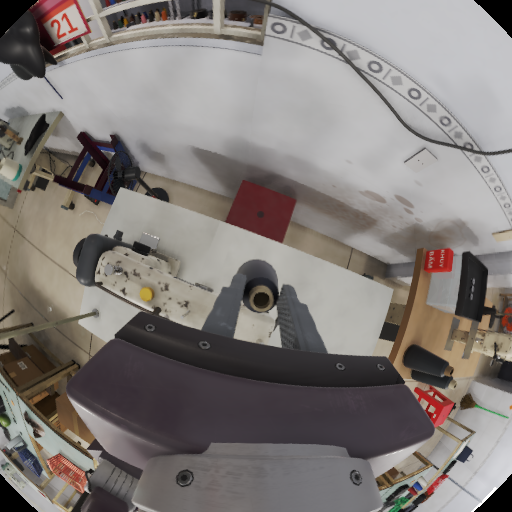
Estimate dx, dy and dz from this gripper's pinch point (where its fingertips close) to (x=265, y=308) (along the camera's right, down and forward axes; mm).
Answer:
(3, 12, -16)

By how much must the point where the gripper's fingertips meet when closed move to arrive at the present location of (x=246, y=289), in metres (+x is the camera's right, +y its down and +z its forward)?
(-0.014, -0.001, 0.001)

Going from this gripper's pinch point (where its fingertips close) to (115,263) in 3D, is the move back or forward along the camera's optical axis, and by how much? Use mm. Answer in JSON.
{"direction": "forward", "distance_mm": 170}

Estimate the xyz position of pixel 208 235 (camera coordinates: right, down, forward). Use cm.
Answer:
(-14.6, -6.3, 60.9)

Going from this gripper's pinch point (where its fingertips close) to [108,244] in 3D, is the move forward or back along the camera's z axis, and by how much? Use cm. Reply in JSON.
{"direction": "forward", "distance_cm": 21.0}

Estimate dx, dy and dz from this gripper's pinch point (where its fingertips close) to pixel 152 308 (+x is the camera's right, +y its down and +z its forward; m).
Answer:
(-0.209, 0.071, 0.170)

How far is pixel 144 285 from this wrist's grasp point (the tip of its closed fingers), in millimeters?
283

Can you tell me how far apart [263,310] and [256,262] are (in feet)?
0.345

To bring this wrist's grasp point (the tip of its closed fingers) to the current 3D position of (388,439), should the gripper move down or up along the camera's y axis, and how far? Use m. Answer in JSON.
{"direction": "down", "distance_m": 0.018}

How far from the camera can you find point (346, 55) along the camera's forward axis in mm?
238

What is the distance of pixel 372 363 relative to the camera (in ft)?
0.219

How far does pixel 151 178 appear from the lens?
1.318 meters

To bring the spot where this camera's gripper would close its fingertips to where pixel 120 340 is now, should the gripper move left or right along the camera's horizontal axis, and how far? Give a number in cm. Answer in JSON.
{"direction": "left", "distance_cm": 4.8}

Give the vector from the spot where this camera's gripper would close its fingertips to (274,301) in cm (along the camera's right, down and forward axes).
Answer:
(1.2, 1.0, 0.2)

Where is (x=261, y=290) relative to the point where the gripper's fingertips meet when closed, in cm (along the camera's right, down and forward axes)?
(-0.1, -0.4, -1.6)

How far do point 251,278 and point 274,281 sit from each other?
24 millimetres

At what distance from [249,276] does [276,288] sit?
31 millimetres

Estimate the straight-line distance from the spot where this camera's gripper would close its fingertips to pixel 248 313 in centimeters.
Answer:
20.1

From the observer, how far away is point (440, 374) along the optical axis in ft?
1.278

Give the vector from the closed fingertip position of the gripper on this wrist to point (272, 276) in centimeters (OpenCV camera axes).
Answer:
(1.2, -1.1, 2.9)
